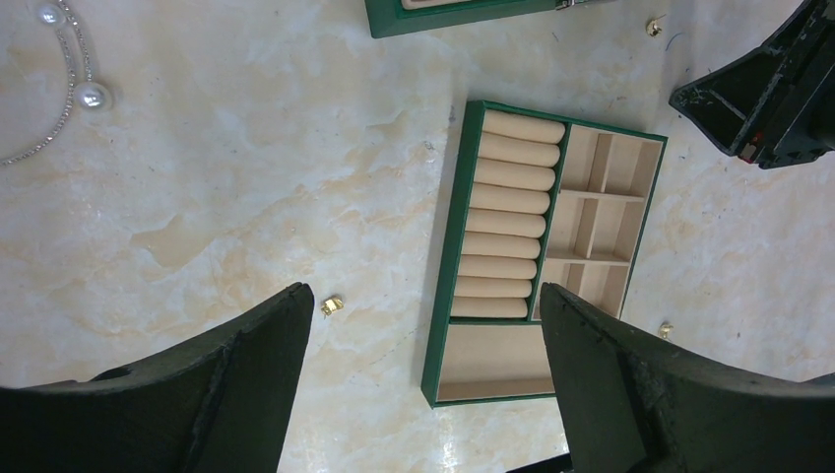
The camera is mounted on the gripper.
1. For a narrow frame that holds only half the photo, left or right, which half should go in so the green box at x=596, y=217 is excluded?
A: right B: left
B
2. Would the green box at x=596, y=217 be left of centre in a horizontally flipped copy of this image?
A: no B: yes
B
